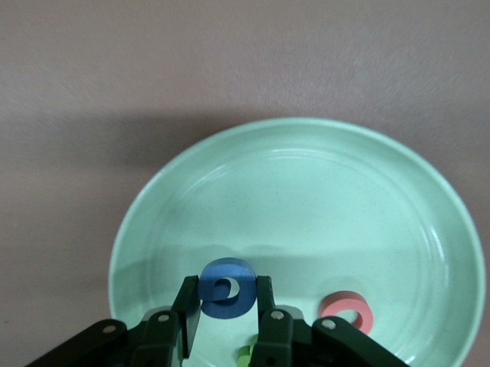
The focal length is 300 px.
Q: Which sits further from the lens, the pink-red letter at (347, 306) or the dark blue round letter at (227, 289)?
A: pink-red letter
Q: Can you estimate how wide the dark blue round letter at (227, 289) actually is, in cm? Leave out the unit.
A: 3
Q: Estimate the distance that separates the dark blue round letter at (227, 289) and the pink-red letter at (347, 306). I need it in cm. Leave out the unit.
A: 8
